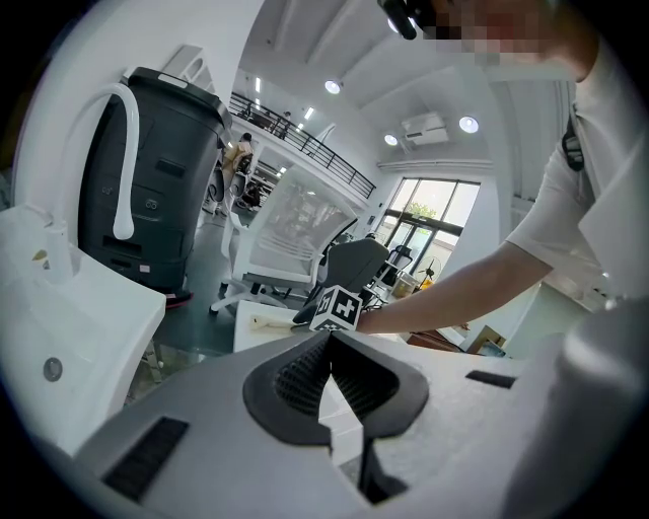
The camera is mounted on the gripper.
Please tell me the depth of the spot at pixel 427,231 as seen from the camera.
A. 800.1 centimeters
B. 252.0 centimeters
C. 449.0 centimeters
C.
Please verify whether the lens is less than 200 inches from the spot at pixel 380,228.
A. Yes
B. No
B.
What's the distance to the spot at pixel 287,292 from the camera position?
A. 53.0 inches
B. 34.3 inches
A.
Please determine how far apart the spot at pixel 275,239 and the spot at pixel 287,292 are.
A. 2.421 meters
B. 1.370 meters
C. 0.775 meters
C.
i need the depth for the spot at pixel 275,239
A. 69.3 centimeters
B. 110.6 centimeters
A.
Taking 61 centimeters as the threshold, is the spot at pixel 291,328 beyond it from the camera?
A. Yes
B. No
B.
